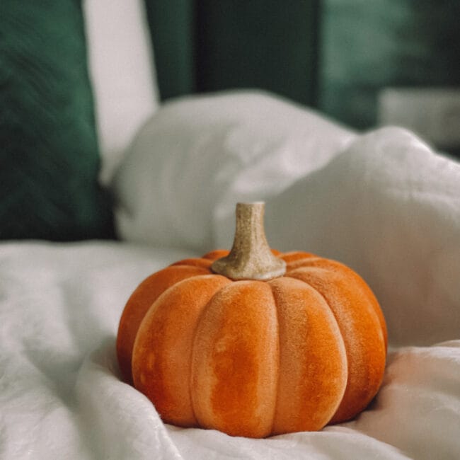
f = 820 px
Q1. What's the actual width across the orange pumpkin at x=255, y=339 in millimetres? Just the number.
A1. 158

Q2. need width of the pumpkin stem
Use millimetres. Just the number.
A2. 46

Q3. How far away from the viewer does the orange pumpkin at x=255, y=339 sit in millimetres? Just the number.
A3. 469

